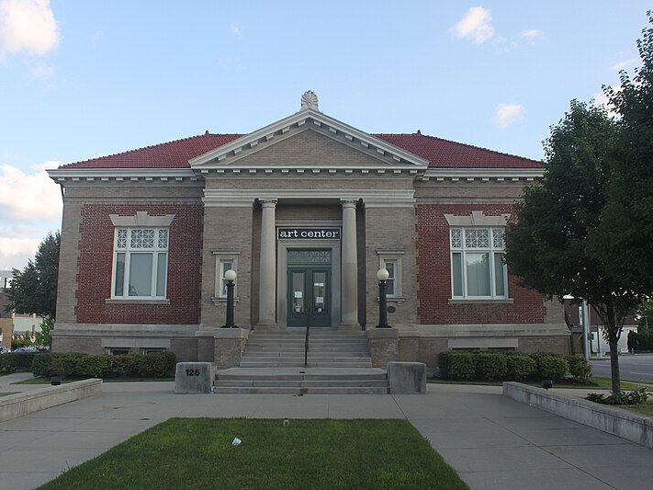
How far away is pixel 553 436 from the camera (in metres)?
9.57

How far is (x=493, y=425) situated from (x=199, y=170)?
15.2 m

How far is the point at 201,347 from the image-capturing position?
21203 mm

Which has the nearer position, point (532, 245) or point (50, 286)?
point (532, 245)

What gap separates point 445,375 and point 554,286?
27.1ft

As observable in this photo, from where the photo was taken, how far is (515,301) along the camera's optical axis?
913 inches

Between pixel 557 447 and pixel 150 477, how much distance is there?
576 cm

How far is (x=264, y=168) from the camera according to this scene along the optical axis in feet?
73.0

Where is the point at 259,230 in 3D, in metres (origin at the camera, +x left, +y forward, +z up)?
(2.64, 23.17, 0.58)

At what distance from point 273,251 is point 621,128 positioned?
14.2m

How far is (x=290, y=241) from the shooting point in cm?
2366

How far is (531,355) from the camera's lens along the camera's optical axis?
2077 centimetres

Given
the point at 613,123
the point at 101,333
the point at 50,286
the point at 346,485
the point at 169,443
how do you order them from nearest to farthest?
the point at 346,485, the point at 169,443, the point at 613,123, the point at 101,333, the point at 50,286

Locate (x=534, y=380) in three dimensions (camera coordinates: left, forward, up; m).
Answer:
(-7.30, 20.72, -4.73)

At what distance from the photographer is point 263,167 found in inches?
875

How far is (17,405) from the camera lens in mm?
11481

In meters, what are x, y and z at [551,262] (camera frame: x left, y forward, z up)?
(-5.09, 13.38, -0.39)

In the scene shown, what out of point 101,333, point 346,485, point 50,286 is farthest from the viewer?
point 50,286

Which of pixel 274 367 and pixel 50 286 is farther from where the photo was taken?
pixel 50 286

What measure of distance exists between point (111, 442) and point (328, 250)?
15304 mm

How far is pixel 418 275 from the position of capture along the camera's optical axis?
2329cm

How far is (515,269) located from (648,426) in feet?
22.3

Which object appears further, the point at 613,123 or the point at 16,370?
the point at 16,370
